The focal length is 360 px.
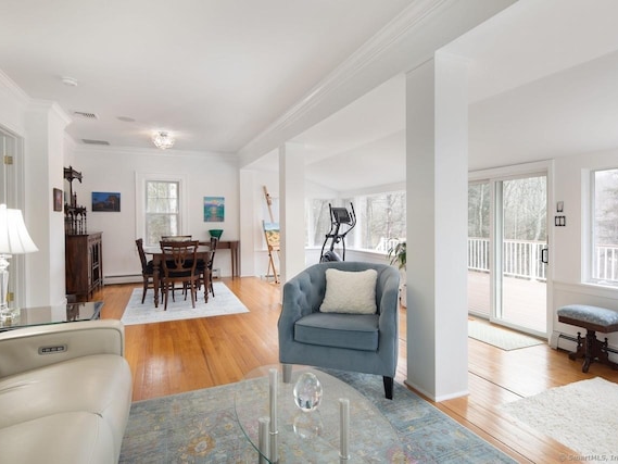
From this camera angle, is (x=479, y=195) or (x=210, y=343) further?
(x=479, y=195)

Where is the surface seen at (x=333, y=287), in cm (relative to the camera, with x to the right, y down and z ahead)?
(21, 46, 301)

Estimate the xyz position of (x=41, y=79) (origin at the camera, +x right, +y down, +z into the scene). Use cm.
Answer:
(-267, -152, 359)

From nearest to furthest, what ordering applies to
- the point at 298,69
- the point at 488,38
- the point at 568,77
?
the point at 488,38, the point at 568,77, the point at 298,69

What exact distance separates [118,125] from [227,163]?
8.66ft

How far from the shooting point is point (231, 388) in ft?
8.49

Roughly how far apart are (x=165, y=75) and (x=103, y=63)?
524mm

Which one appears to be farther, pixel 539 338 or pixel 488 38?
pixel 539 338

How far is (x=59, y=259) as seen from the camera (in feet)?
15.4

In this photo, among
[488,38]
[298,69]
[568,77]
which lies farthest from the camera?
[298,69]

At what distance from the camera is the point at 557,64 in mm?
2414

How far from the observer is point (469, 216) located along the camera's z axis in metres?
4.93

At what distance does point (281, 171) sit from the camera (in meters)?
4.99

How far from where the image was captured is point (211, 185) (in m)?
7.58

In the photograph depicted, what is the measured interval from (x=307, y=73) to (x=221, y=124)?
224 centimetres

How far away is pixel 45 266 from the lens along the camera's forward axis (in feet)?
14.2

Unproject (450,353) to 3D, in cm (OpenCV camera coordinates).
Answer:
(94, 81, 243)

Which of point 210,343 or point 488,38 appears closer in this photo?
point 488,38

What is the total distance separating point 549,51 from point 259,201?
6.22 metres

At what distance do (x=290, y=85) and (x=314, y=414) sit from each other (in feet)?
10.3

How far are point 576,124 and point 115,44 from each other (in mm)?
3805

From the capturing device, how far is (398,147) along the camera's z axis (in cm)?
485

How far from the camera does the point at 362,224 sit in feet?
25.6
